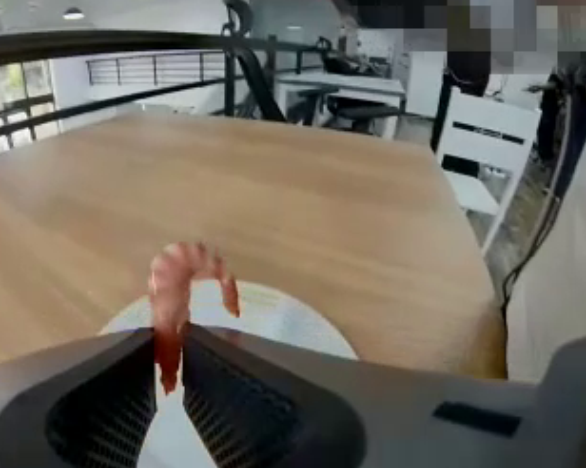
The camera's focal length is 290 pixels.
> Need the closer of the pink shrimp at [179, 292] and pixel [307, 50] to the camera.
pink shrimp at [179, 292]
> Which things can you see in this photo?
There is a shrimp, a gripper, a round white dish, a wooden table, a white chair, another table in the background and some dark railings.
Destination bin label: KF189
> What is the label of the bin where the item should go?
KF189
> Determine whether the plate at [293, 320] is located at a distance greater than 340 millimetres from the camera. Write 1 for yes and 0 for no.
0
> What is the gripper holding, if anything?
The gripper is holding a pink shrimp between its dark fingers.
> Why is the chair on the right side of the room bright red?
The chair on the right isn't red; it is white.
